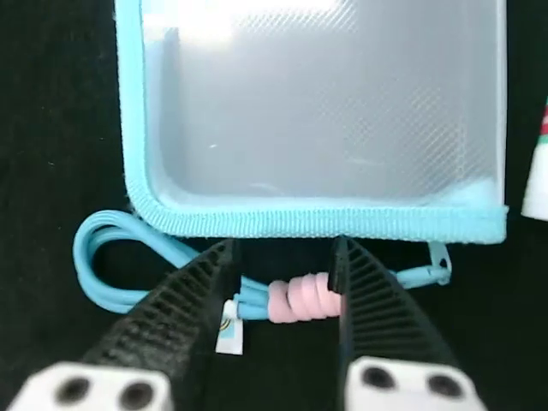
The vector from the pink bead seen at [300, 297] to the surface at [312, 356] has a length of 0.03 m.
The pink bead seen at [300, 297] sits 0.15 m from the camera.
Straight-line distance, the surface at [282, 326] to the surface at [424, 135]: 0.09 m.
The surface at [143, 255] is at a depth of 0.17 m.
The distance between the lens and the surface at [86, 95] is 0.18 m.
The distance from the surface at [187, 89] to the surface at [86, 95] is 0.05 m.
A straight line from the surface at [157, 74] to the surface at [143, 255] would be 0.08 m long.
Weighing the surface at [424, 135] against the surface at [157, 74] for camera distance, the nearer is the surface at [424, 135].
